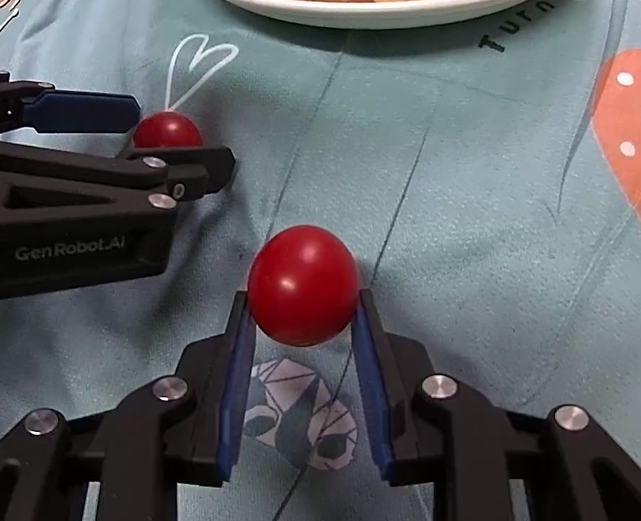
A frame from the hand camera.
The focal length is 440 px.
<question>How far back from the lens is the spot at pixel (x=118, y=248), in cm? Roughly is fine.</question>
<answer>11 cm.</answer>
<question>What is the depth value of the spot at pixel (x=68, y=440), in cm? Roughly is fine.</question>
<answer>7 cm.</answer>
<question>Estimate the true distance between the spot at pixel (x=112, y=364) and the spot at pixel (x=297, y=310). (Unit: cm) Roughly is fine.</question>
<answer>10 cm.</answer>
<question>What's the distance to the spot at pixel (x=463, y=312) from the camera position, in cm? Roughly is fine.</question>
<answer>14 cm.</answer>
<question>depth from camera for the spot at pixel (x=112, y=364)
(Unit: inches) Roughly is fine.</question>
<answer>6 in.</answer>
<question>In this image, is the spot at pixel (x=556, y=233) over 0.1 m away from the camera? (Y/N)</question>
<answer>Y.</answer>
